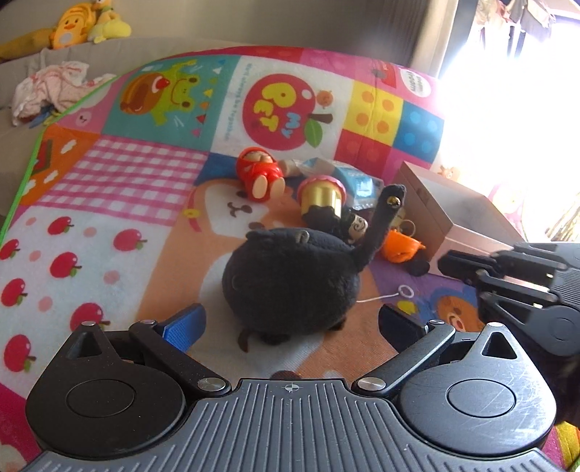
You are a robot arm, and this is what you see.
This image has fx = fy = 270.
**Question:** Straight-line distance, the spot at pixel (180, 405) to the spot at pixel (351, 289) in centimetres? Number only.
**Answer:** 12.5

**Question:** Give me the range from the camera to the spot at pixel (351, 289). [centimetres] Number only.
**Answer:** 15.8

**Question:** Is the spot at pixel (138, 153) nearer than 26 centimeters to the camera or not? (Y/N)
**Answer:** N

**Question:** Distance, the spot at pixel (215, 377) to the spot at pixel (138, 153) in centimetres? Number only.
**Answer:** 38.8

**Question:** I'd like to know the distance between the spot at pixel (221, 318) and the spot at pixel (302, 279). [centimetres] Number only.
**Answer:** 7.2

